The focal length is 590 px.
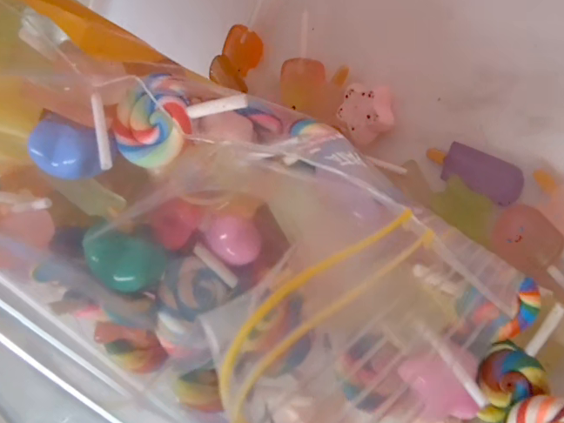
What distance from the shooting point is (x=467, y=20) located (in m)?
0.22

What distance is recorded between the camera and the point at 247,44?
0.27m

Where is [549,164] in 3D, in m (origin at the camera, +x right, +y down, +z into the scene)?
(0.089, -0.016, 0.201)

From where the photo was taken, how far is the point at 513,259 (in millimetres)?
205

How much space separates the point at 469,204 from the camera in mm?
215

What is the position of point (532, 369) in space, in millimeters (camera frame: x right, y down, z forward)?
(74, 42, 186)

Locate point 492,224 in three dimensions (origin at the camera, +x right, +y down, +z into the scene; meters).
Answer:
(0.072, 0.003, 0.210)

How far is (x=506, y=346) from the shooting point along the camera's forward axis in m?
0.19

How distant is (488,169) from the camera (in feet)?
0.69

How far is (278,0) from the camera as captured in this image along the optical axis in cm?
26.7

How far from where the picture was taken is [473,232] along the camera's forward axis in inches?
8.39

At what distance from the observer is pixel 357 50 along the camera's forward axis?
0.796 ft
